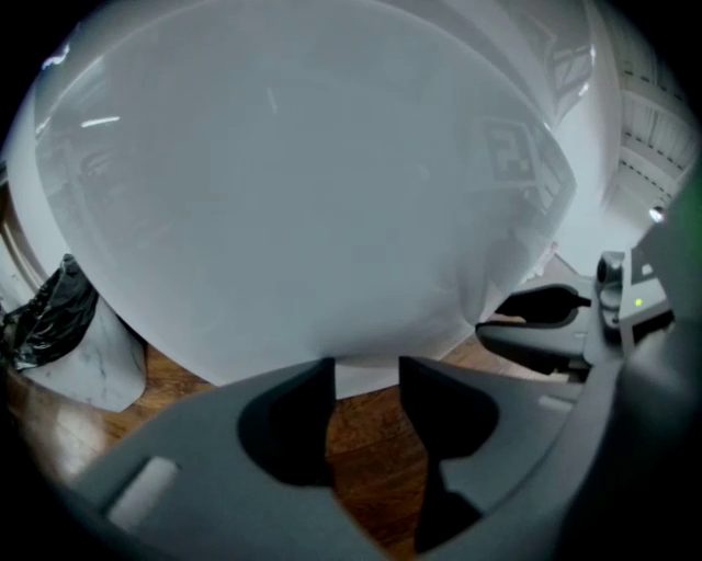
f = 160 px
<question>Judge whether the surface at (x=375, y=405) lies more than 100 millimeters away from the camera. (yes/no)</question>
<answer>Yes</answer>
